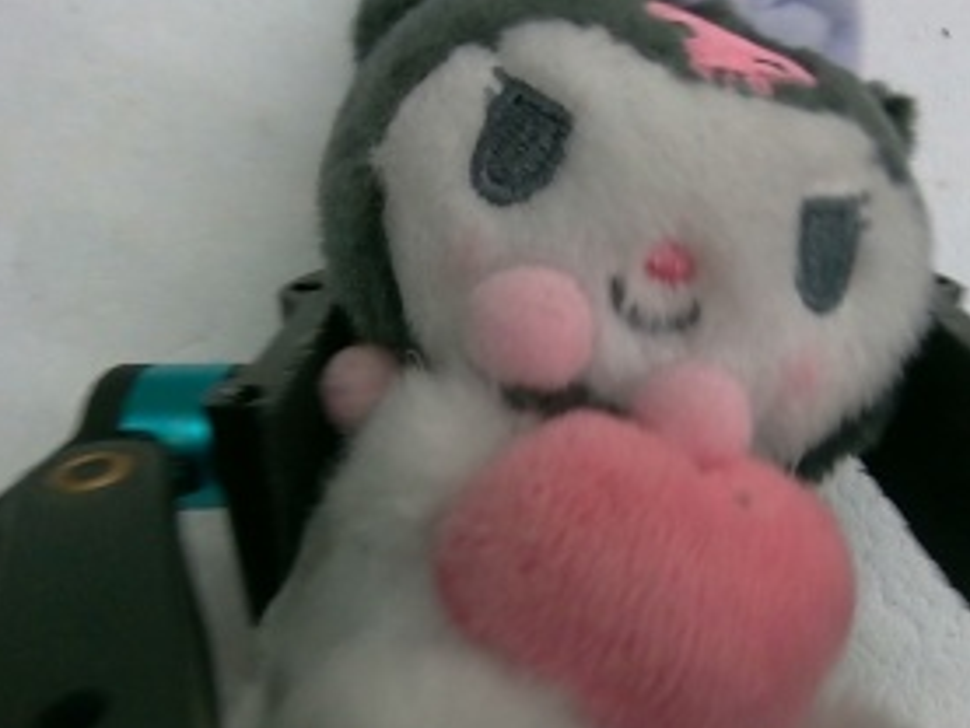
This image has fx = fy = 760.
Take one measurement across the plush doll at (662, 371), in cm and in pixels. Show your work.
Physical size ≈ 5.1 cm
Edge pixels: (355, 332), (883, 400)
Size in pixels = √((883 - 355)² + (400 - 332)²) = 532 px
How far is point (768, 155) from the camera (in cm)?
6.4
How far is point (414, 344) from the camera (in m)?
0.070
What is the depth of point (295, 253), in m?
0.110
